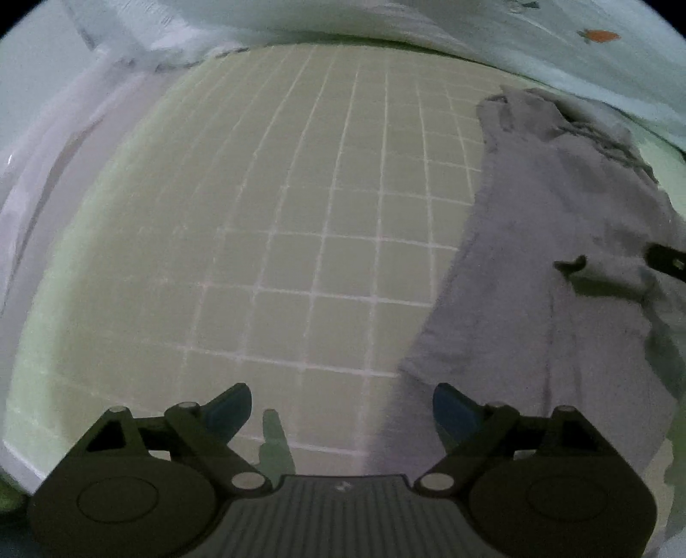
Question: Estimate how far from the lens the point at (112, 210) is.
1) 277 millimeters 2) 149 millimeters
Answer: 1

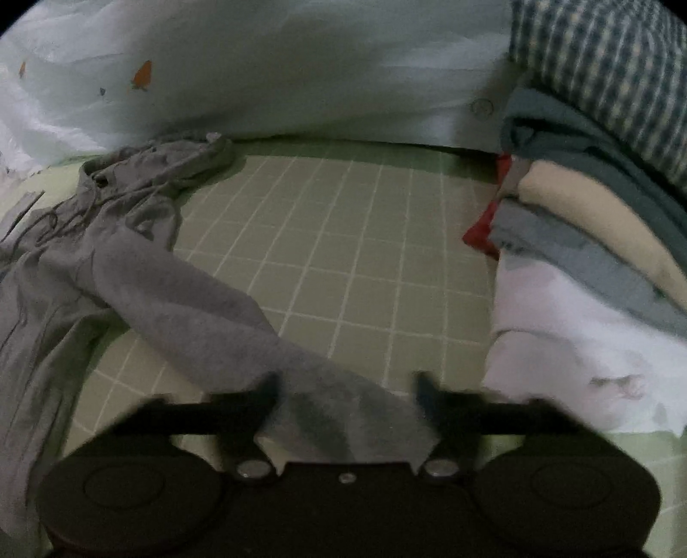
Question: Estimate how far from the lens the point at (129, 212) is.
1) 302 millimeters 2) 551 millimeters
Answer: 1

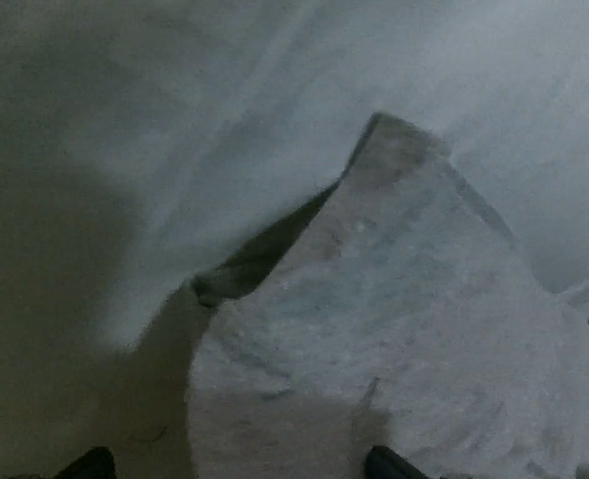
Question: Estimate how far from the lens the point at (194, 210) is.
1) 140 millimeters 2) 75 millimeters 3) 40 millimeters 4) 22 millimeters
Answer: 1

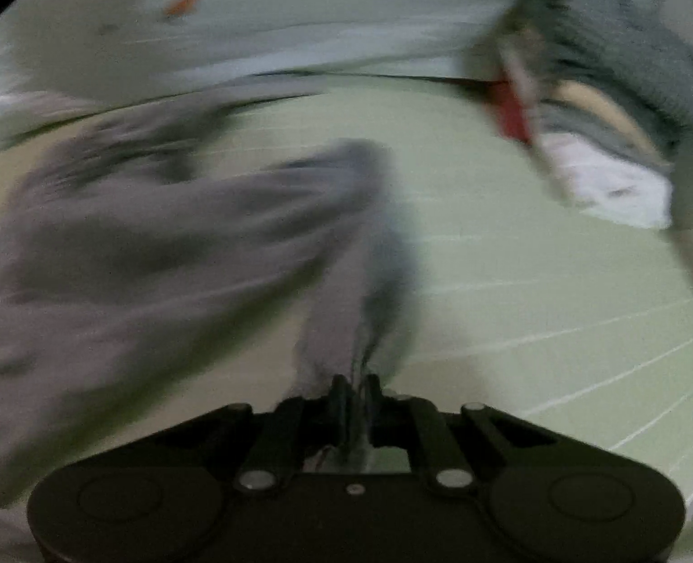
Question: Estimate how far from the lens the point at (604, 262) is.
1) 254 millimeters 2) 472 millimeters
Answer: 1

